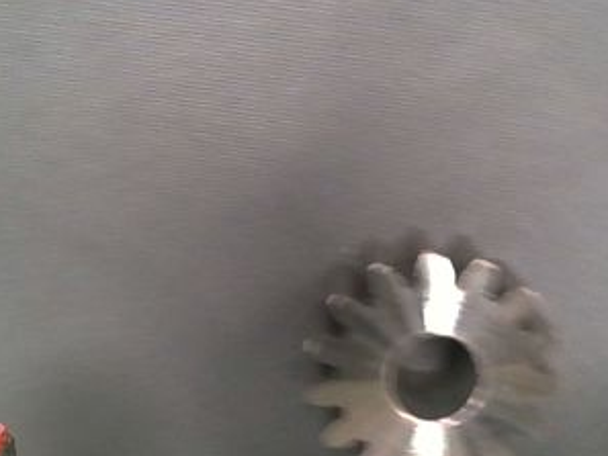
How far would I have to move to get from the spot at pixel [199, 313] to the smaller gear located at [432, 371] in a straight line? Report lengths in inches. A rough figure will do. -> 2
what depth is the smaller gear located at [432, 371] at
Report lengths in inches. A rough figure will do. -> 5
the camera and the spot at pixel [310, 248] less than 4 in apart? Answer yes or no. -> No.
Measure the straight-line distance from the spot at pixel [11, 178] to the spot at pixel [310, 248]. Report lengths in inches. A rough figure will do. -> 2
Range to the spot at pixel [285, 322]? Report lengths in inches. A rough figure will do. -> 6
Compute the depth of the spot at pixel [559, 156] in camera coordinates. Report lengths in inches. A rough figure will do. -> 5
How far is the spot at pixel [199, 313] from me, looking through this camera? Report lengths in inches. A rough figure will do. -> 6
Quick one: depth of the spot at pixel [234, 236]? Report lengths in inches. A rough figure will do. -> 6
